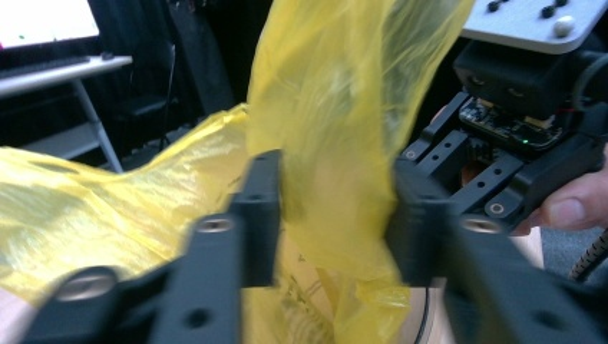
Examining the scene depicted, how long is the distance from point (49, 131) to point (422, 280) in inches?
88.88

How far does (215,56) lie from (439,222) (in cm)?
156.0

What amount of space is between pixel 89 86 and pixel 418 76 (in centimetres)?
223.7

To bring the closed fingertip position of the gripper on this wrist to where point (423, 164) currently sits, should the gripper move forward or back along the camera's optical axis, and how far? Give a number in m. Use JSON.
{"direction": "forward", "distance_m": 0.057}

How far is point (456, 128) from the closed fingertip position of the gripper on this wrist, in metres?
0.104

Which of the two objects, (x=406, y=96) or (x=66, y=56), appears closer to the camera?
(x=406, y=96)

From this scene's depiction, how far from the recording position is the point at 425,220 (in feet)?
0.255

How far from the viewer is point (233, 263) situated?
0.199ft

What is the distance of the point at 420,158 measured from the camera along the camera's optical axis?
0.174m

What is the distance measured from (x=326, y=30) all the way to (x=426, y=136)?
0.108m

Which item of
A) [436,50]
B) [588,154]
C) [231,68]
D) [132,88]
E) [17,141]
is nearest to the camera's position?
[436,50]

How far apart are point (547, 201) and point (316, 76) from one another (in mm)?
123

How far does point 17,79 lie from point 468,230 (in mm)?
1920

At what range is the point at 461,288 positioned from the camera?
6.7cm

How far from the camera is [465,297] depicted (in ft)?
0.212

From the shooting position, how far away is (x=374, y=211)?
92 millimetres

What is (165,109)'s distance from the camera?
1.938 meters

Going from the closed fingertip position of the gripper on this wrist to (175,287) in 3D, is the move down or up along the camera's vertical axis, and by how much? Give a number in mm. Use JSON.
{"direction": "down", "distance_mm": 19}

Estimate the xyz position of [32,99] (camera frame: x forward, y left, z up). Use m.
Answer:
(1.660, 1.463, 0.391)

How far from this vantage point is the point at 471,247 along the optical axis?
6.5 cm

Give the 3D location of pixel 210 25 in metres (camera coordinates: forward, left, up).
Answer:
(1.392, 0.423, 0.662)

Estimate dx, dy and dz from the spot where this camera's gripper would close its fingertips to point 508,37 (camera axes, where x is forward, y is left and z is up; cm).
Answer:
(1.3, -7.3, 5.6)

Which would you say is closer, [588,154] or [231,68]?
[588,154]

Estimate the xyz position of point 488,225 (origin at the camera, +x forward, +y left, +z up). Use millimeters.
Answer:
(72, -43, -12)

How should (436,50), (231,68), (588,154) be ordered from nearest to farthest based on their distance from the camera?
(436,50)
(588,154)
(231,68)

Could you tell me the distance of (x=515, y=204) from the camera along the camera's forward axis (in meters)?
0.135

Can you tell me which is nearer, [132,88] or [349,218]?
[349,218]
